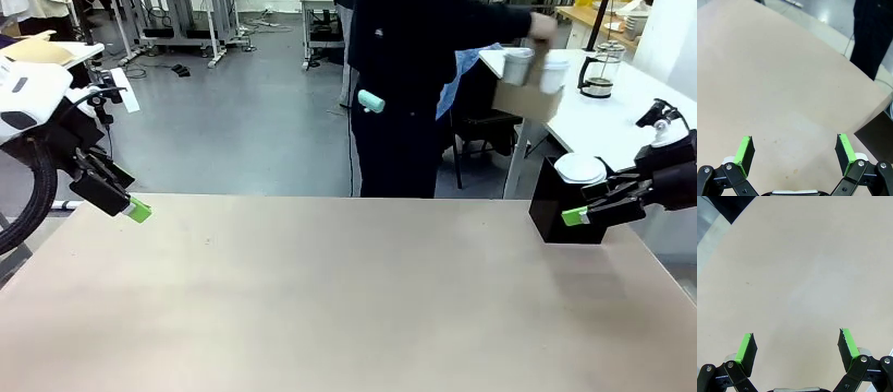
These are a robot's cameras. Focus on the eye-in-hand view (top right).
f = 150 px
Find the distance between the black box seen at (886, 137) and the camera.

21.8 cm

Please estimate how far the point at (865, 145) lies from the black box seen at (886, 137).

9.1 cm

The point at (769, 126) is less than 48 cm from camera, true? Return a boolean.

true

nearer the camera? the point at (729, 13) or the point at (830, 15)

the point at (729, 13)

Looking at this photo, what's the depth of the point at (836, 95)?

36.7 cm

